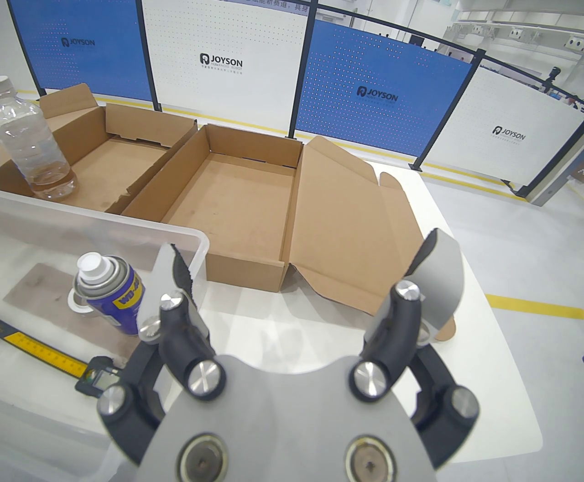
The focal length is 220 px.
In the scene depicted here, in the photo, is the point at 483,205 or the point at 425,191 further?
the point at 483,205

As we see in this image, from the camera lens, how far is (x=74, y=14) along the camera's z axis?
67.06 inches

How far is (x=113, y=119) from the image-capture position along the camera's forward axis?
0.449m

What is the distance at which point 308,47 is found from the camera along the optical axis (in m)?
1.821

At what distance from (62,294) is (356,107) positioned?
246.0cm

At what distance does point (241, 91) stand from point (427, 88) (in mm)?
1754

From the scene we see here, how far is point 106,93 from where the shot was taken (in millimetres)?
2241

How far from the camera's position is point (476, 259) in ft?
5.078

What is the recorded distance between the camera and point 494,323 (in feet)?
1.049

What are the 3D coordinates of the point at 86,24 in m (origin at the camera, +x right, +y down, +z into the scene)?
(-1.928, -1.950, 1.770)

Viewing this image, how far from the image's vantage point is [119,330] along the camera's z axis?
0.233 m

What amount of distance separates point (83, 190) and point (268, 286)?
0.370 meters

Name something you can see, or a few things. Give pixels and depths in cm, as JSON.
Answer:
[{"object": "spray can", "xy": [112, 292], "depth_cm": 17.2}]

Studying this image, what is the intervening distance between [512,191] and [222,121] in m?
3.428

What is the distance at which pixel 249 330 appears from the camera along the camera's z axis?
26.0cm

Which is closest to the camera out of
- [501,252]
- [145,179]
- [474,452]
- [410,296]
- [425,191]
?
[410,296]

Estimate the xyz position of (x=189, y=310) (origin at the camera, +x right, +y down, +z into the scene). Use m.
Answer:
(-0.037, 0.029, 0.079)

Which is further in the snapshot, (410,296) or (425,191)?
(425,191)
